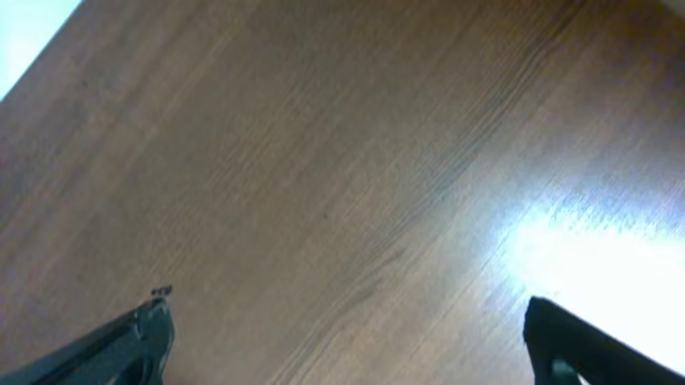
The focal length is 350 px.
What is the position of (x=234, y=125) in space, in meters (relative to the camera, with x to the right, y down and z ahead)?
(-0.107, -0.067, 0.355)

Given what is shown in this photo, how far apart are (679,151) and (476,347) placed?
0.291m

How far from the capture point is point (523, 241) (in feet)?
1.159

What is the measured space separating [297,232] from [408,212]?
115 mm

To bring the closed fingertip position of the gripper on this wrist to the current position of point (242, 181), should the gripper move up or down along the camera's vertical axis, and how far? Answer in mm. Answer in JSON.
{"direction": "up", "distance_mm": 45}

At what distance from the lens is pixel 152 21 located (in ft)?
1.173

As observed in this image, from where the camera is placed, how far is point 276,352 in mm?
349

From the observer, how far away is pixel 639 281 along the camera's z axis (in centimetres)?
35.3

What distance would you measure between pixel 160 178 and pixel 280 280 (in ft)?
0.532

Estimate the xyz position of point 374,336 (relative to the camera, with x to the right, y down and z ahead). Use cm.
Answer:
(3.5, 14.7, 35.0)

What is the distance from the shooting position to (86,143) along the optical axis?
13.94 inches

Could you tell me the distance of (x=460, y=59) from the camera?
35.8cm

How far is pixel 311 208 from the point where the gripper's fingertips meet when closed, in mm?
261

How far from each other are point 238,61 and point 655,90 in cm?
43.4

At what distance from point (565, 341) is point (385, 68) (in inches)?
12.69

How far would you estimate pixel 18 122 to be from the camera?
0.354 metres

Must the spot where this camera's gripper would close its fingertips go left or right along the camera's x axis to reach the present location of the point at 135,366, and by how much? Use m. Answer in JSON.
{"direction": "left", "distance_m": 0.048}

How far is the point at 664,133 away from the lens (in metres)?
0.357

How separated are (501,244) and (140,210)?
370 mm

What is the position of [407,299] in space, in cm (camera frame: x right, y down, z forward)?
(6.9, 11.0, 35.2)

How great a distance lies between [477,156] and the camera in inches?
13.98

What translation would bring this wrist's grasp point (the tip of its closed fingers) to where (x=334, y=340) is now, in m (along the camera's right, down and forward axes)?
(-0.005, 0.116, 0.255)
